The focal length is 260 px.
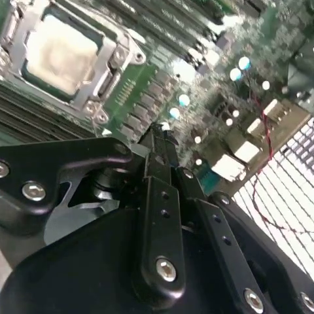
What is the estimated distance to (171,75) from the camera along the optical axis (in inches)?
7.71

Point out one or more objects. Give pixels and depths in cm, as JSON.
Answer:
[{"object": "cpu cover", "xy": [107, 73], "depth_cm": 18.6}]

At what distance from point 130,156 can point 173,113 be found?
0.099 metres

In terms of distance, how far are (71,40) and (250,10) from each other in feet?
0.390

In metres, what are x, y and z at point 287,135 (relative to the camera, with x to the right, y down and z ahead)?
(0.093, -0.015, 0.191)

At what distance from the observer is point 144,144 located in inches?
6.00

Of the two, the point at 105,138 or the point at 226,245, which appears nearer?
the point at 226,245

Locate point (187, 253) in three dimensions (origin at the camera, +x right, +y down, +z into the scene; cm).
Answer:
(0.9, 3.0, 8.0)

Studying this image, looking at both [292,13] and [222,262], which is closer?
[222,262]

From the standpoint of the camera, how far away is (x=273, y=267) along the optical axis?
9.2cm

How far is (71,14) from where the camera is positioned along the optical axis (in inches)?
6.54

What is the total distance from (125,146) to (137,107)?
9.2 centimetres

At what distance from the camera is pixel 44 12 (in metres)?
0.162

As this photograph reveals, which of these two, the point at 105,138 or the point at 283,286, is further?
the point at 105,138

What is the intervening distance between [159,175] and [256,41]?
13.7cm

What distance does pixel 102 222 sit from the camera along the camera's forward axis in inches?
2.95

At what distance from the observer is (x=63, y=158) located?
8.5cm

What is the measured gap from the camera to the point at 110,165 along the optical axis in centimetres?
10.2
